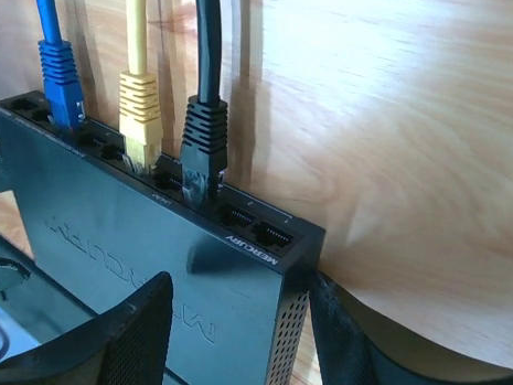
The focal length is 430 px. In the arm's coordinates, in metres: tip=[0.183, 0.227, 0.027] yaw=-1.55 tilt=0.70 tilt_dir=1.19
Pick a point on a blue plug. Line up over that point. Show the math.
Blue plug: at (63, 84)
Where the gripper would land: (241, 282)
Error right in the picture ~ -0.083 m
Error up in the picture ~ 0.055 m
Picture right, in the arm's axes = (cos(yaw), sin(yaw)) = (cos(-1.55), sin(-1.55)) = (0.021, -1.000)
Picture up, in the arm's axes = (-sin(yaw), cos(yaw)) = (1.000, 0.021)
Move = error right * picture right + error up * picture up = -0.083 * (0.021, -1.000) + 0.055 * (1.000, 0.021) = (0.053, 0.084) m
Goal = tip + move = (0.183, 0.227) + (0.053, 0.084) = (0.236, 0.311) m
Length of the move = sqrt(0.053**2 + 0.084**2) = 0.099 m
Already lined up (within 0.02 m)? 0.099 >= 0.02, so no
